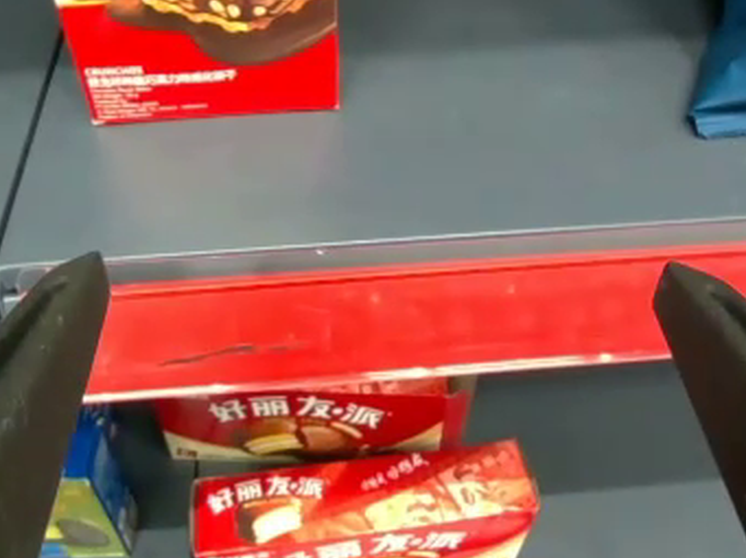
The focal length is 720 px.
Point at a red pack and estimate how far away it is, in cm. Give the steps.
Location: (351, 528)
Endpoints: (196, 549), (536, 500)
Apparent span = √((536 − 196)² + (549 − 500)²) = 344 px
Real span ≈ 23.6 cm
Depth = focal length × real span ÷ apparent span = 720 × 23.6 ÷ 344 = 49.4 cm
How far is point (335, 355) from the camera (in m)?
0.233
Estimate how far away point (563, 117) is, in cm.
28.3
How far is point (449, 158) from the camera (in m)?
0.265
